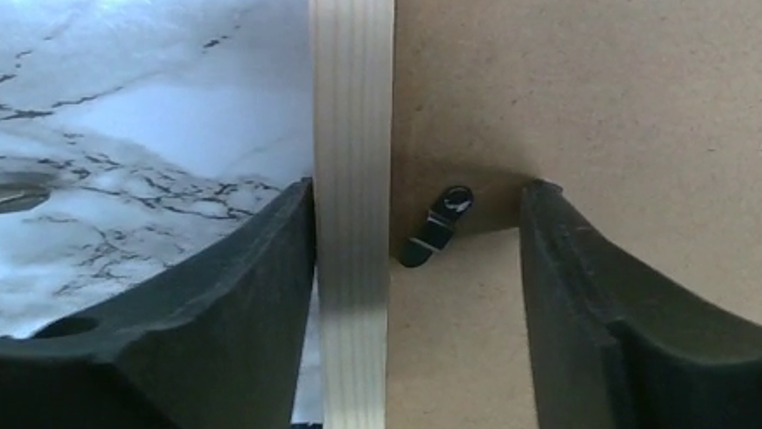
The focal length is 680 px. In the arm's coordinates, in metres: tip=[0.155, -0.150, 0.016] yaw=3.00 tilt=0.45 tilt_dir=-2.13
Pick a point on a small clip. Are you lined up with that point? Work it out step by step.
Small clip: at (457, 200)
Going straight down, the gripper lands at: (426, 203)
Offset right in the picture ≈ 0.007 m
Offset up in the picture ≈ 0.000 m
Picture right, in the arm's axes = (cos(yaw), sin(yaw)) = (cos(3.00), sin(3.00)) = (-0.990, 0.141)
Picture up, in the arm's axes = (-sin(yaw), cos(yaw)) = (-0.141, -0.990)
Move = offset right × picture right + offset up × picture up = 0.007 × (-0.990, 0.141) + 0.000 × (-0.141, -0.990) = (-0.007, 0.001) m
New position = tip + move = (0.155, -0.150) + (-0.007, 0.001) = (0.148, -0.149) m
Distance to move = √((-0.007)² + 0.001²) = 0.007 m
Lined up (within 0.02 m)? 0.007 < 0.02, so yes
